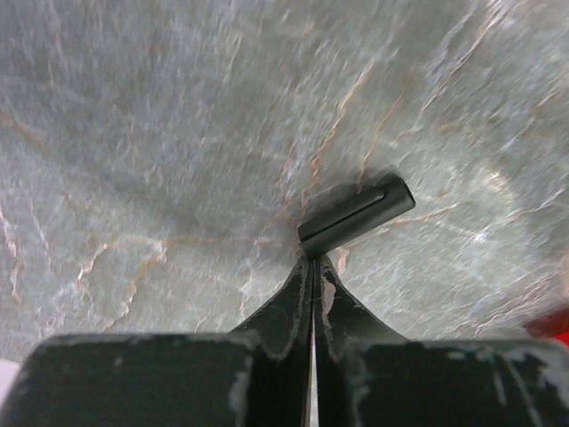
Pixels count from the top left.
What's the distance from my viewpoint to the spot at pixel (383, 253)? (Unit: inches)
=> 5.7 inches
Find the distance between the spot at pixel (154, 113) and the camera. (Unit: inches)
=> 4.4 inches
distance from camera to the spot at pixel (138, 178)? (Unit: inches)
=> 5.0 inches
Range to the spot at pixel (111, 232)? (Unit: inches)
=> 5.6 inches
